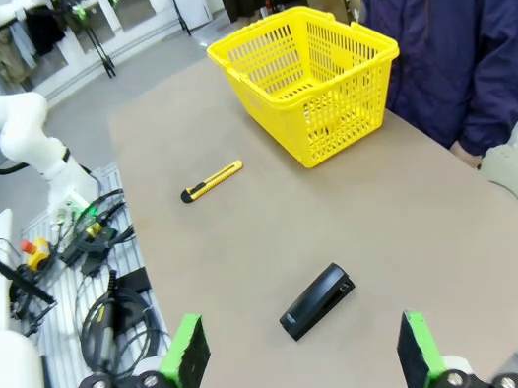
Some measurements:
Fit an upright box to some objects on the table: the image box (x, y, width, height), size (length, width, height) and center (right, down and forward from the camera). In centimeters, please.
black stapler: [280, 263, 75, 78]; [11.2, 3.5, 5.3]; [8.0, 15.4, 47.3] cm

